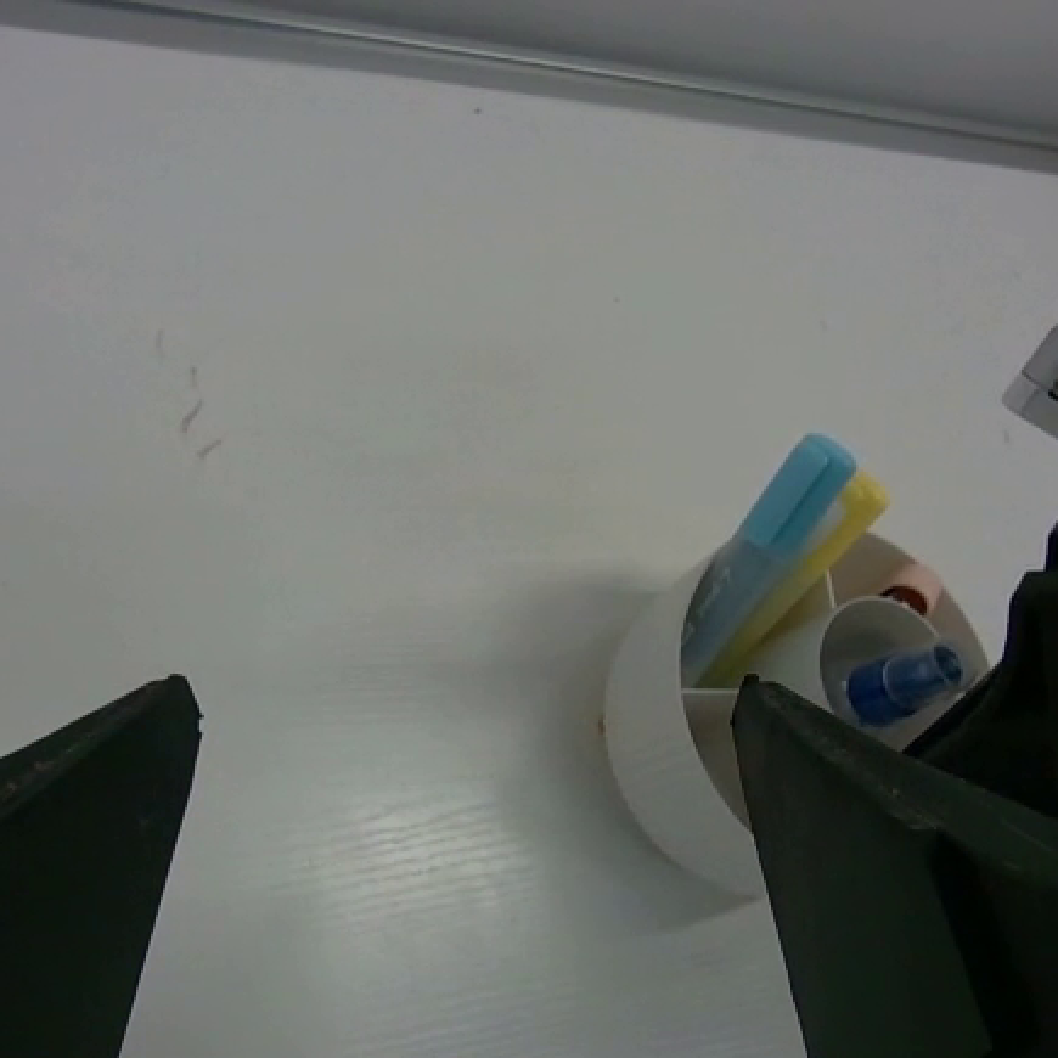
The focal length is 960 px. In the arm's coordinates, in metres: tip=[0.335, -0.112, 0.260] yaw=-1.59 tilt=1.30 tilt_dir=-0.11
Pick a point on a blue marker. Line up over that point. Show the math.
Blue marker: at (796, 499)
Going straight down, the gripper lands at: (289, 886)
Offset right in the picture ~ 0.155 m
Offset up in the picture ~ 0.122 m
Picture right, in the arm's axes = (cos(yaw), sin(yaw)) = (cos(-1.59), sin(-1.59)) = (-0.019, -1.000)
Picture up, in the arm's axes = (-sin(yaw), cos(yaw)) = (1.000, -0.019)
Move = offset right * picture right + offset up * picture up = 0.155 * (-0.019, -1.000) + 0.122 * (1.000, -0.019) = (0.119, -0.157) m
Target = tip + move = (0.335, -0.112) + (0.119, -0.157) = (0.454, -0.269) m
Length of the move = sqrt(0.119**2 + (-0.157)**2) = 0.197 m
Lined up before the move (within 0.02 m)? 0.197 >= 0.02, so no
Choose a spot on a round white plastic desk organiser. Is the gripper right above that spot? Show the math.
Round white plastic desk organiser: at (667, 730)
Going straight down, the gripper lands at: (289, 886)
Offset right in the picture ~ 0.126 m
Offset up in the picture ~ 0.049 m
Picture right, in the arm's axes = (cos(yaw), sin(yaw)) = (cos(-1.59), sin(-1.59)) = (-0.019, -1.000)
Picture up, in the arm's axes = (-sin(yaw), cos(yaw)) = (1.000, -0.019)
Move = offset right * picture right + offset up * picture up = 0.126 * (-0.019, -1.000) + 0.049 * (1.000, -0.019) = (0.047, -0.127) m
Target = tip + move = (0.335, -0.112) + (0.047, -0.127) = (0.382, -0.239) m
Length of the move = sqrt(0.047**2 + (-0.127)**2) = 0.135 m
Lined up (within 0.02 m)? 0.135 >= 0.02, so no
